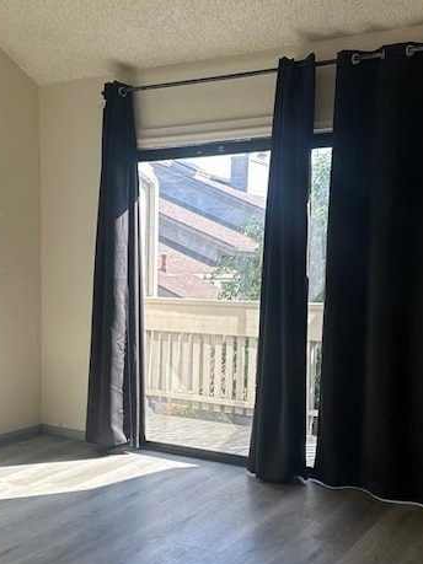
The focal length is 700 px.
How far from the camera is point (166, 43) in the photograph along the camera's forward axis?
4.30 metres

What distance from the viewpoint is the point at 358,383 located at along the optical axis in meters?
3.77

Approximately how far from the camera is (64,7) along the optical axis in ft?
13.7

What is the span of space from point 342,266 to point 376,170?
0.52 m

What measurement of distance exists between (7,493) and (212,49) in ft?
9.19

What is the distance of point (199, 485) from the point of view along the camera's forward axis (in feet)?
12.6

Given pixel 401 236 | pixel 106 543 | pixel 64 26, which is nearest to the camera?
pixel 106 543

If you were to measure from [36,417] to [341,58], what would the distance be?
312cm

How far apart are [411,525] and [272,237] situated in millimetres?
1654

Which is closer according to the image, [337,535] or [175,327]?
[337,535]

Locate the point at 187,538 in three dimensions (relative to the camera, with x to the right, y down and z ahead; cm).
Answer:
(-11, 115, 305)

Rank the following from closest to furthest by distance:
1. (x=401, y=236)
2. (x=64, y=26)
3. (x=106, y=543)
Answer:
1. (x=106, y=543)
2. (x=401, y=236)
3. (x=64, y=26)

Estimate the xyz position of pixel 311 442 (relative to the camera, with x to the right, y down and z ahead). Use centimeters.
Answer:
(59, 96, 414)

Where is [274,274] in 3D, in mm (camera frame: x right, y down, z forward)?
(348, -36, 3945)

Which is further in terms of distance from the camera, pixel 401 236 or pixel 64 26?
pixel 64 26

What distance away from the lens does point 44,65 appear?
4.75 m

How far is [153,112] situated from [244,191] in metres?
0.79

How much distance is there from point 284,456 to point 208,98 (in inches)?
86.6

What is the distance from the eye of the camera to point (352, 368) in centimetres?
378

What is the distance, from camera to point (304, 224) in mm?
3920

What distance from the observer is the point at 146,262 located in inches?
193

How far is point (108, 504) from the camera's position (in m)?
3.49

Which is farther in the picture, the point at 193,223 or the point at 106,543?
the point at 193,223
